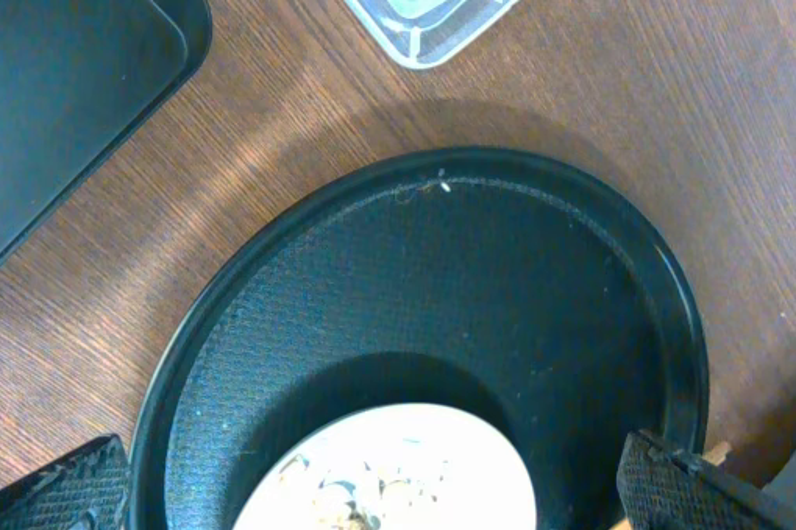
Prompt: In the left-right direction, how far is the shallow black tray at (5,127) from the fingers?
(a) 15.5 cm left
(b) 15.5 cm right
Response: a

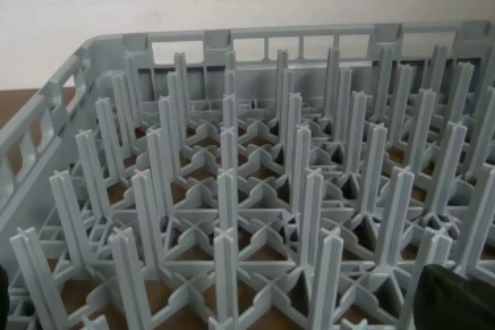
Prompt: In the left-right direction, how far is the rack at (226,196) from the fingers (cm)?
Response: 1.0 cm right

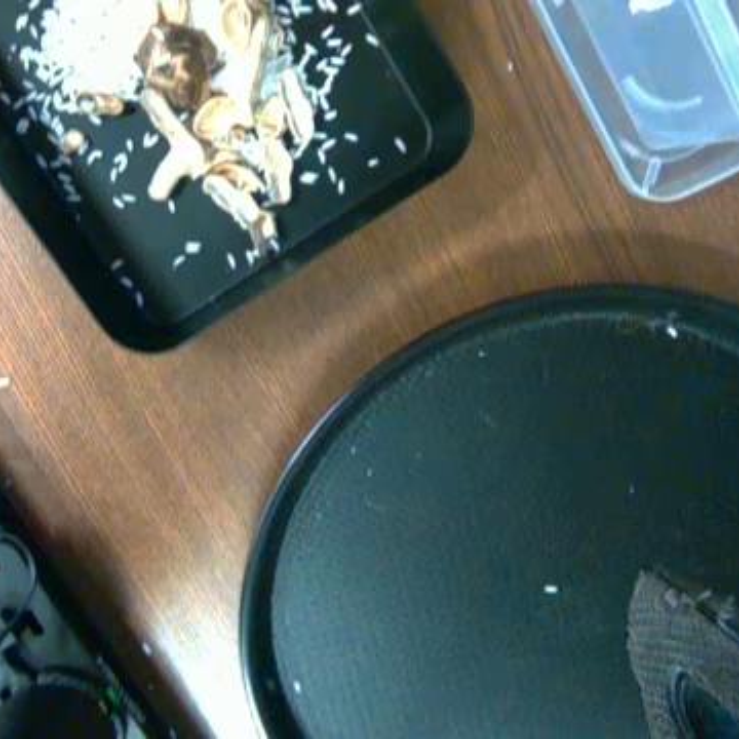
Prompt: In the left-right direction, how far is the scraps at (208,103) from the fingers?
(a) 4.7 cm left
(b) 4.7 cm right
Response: a

